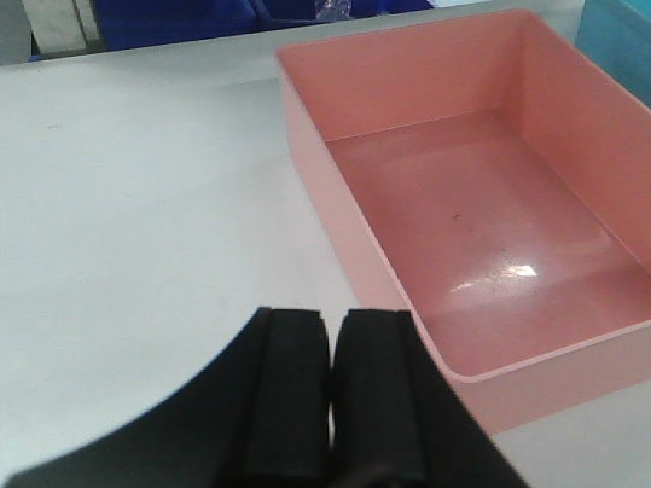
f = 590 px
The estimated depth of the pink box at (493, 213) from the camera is 47.1 cm.
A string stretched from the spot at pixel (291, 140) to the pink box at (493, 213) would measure 17.1 cm.
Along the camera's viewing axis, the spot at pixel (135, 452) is 6.9 cm out.
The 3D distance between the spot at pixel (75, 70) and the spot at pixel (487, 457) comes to 57.5 cm.
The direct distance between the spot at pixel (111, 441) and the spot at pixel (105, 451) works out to 0.2 cm.
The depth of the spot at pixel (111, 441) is 7.1 cm.
